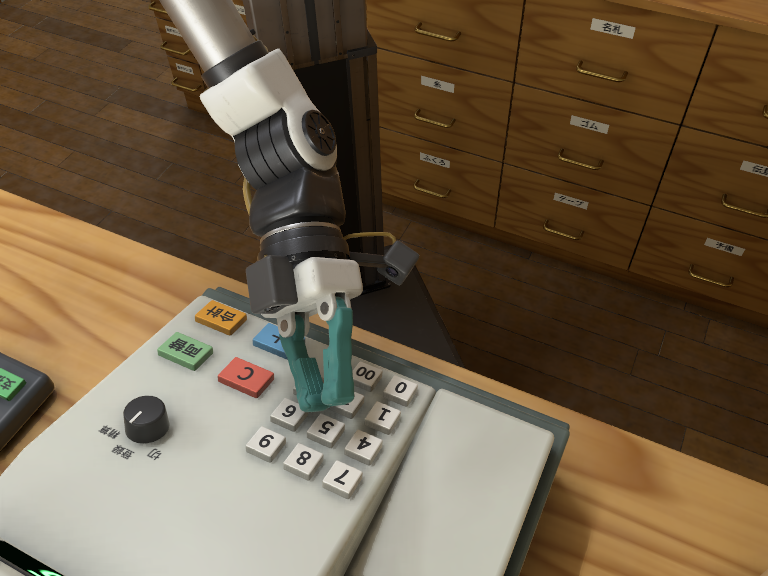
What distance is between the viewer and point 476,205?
2067 mm

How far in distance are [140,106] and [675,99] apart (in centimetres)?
189.0

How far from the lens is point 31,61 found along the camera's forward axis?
9.341 feet

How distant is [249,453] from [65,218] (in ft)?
1.705

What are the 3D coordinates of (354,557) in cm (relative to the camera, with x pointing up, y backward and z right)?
(-18.9, -50.6, -2.1)

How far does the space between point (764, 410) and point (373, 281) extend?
102.7 centimetres

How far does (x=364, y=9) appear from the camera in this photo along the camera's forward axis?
1.197 meters

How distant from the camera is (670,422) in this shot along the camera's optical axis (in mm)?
1783

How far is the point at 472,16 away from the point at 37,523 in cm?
145.7

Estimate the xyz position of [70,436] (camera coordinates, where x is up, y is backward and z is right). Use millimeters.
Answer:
(-108, -525, -229)

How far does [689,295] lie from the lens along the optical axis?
78.34 inches

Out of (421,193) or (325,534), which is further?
(421,193)

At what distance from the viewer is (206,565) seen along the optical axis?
1.506ft

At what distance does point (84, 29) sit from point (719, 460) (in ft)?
9.259

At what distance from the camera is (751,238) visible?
1.729m

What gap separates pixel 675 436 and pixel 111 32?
2.610 meters

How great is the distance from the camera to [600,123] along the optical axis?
5.534 ft

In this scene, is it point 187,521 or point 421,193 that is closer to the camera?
point 187,521

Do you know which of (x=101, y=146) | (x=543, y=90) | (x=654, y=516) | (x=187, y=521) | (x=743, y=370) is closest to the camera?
(x=187, y=521)

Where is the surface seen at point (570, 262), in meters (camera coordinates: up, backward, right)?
(0.075, -2.105, 0.545)

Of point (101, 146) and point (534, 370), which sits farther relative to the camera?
point (101, 146)

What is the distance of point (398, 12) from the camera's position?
1.717 meters

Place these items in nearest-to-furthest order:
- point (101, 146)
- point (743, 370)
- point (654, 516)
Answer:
point (654, 516)
point (743, 370)
point (101, 146)
